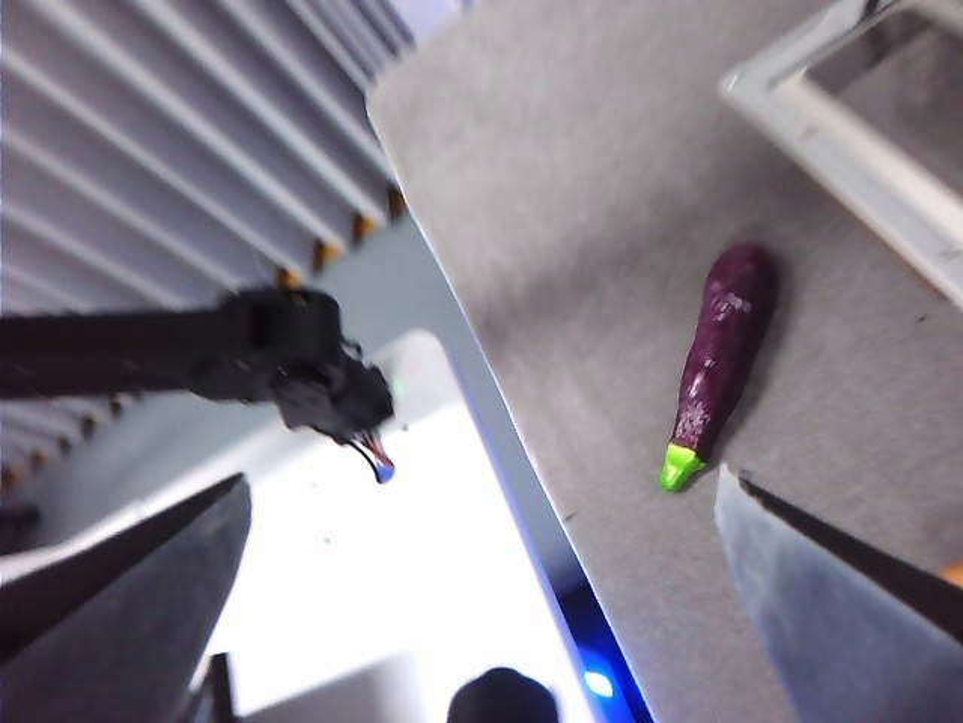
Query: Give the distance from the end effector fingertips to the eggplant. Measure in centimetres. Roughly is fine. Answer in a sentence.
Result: The gap from the gripper tips to the eggplant is around 32 centimetres.
